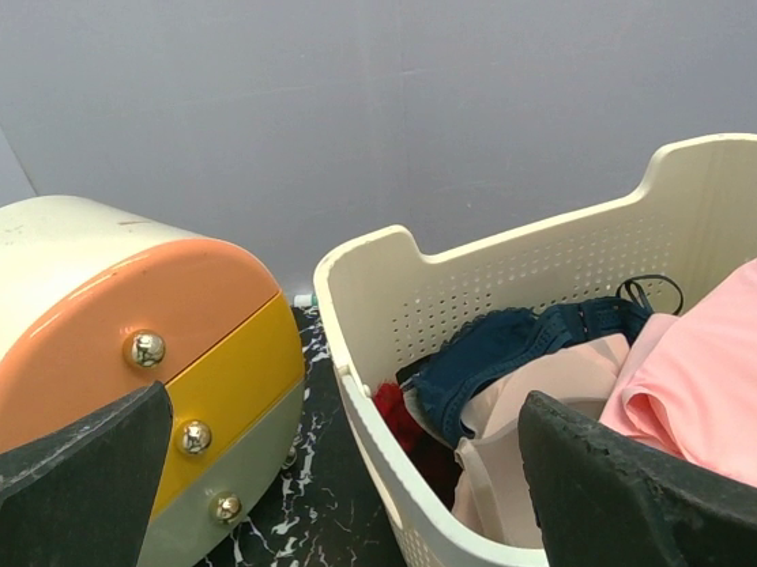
1. Hey, the gripper's getting a bit close to the cream perforated basket at (730, 193) — which way should it scoot sideways to line up? Return JSON.
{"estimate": "right"}
2. Moving forward 22 cm, would the gripper's fingertips go farther than the cream perforated basket at (730, 193)? Return JSON.
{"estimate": false}
